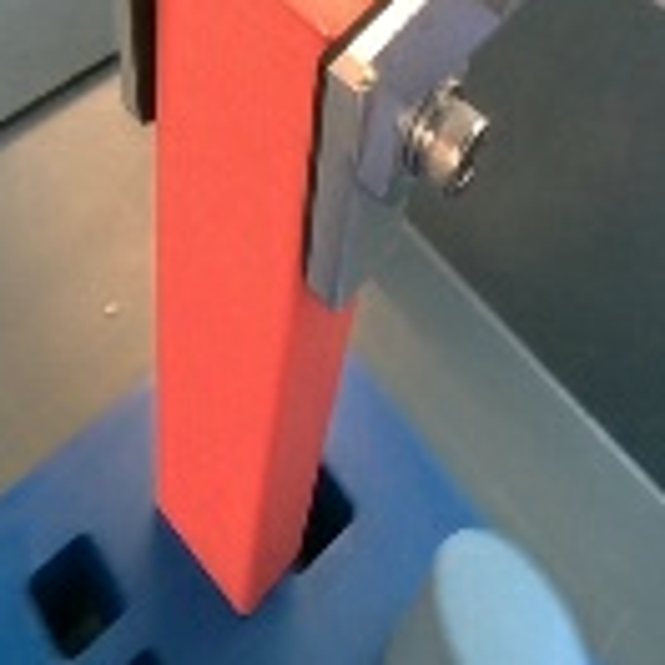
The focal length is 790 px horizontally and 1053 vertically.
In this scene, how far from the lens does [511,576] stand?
0.20 meters

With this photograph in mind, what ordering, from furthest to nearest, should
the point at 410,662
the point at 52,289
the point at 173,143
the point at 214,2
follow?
1. the point at 52,289
2. the point at 410,662
3. the point at 173,143
4. the point at 214,2

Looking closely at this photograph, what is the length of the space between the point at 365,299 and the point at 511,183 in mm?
72

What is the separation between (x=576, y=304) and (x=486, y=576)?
0.17 m

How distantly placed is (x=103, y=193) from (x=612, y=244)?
0.22 m

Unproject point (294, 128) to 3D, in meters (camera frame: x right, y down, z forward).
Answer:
(-0.006, -0.023, 0.118)

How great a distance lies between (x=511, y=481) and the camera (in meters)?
0.33

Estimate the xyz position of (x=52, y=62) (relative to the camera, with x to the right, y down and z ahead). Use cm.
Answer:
(-13.6, -9.9, 36.7)

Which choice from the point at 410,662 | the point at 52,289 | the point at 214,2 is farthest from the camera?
the point at 52,289

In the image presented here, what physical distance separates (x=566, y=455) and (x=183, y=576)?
0.18m

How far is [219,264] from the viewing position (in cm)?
15.0

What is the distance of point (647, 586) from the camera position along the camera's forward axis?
0.32 meters

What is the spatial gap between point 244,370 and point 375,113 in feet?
0.22

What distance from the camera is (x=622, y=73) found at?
1.017 feet

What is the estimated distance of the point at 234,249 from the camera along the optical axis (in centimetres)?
14.3

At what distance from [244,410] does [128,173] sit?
21.6 centimetres

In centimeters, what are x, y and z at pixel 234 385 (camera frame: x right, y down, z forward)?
(-2.1, 0.8, 16.7)

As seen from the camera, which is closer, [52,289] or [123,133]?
[52,289]

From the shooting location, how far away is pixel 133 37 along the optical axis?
129 millimetres

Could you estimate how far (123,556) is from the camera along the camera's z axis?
0.753 ft

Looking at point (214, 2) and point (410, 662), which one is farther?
point (410, 662)

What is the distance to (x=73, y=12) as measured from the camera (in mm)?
373

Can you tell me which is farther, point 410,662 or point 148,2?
point 410,662
